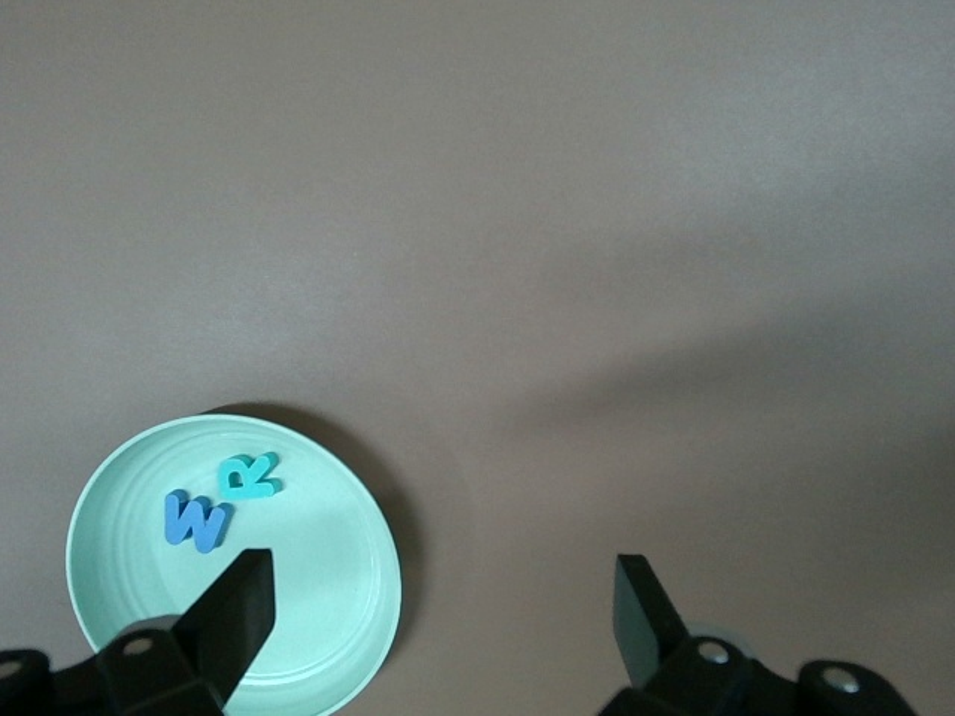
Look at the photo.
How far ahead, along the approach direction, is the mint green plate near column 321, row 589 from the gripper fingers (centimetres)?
Approximately 18.4 cm.
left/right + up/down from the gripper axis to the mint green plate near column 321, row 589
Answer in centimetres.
The sideways and vertical offset from the gripper's axis to the mint green plate near column 321, row 589 is 8.9 cm to the left and 9.4 cm down.
